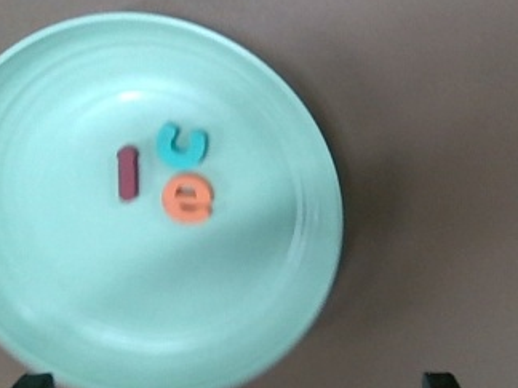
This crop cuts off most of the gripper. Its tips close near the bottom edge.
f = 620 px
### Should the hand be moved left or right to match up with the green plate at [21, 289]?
left

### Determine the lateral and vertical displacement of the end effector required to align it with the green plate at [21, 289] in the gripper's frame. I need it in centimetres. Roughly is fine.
12 centimetres to the left and 2 centimetres down

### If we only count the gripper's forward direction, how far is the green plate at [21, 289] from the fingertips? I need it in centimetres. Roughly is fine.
15 centimetres

